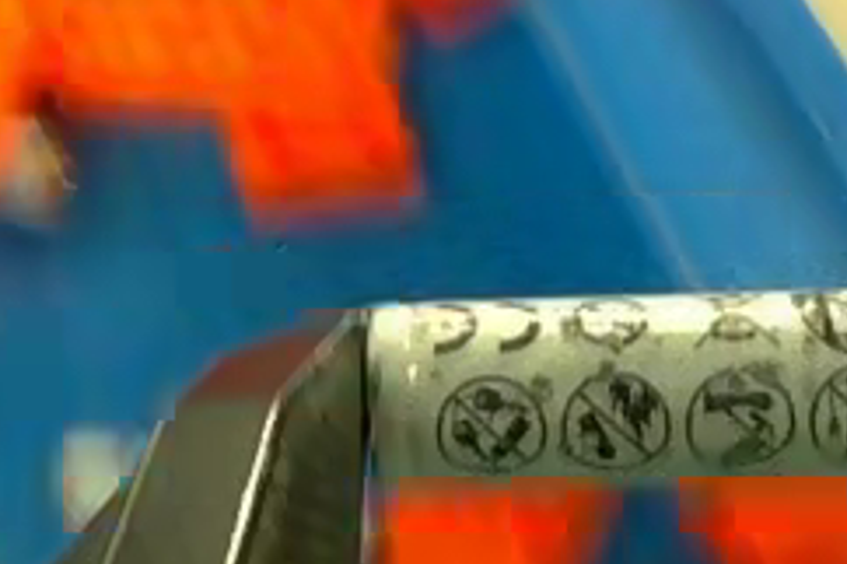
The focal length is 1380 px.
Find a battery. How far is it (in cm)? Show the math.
Pixel: (698, 380)
Edge pixels: (698, 296), (705, 478)
Span in pixels = sqrt((705 - 698)^2 + (478 - 296)^2) = 182 px
Actual span: about 1.3 cm
Distance = focal length * actual span / span in pixels = 1380 * 1.3 / 182 = 9.9 cm
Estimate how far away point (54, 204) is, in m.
0.233
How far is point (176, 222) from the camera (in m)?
0.233
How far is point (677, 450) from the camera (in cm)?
9.9
